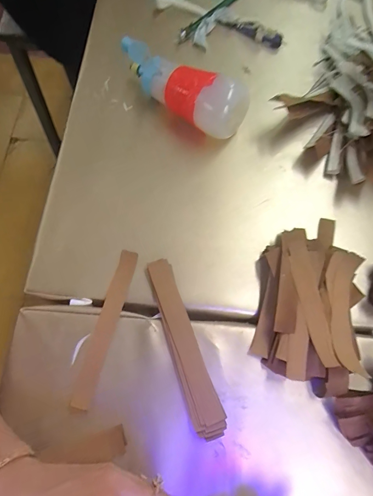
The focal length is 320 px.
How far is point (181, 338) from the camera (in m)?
0.32
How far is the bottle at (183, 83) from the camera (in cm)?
38.7
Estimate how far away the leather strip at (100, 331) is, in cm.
33.9
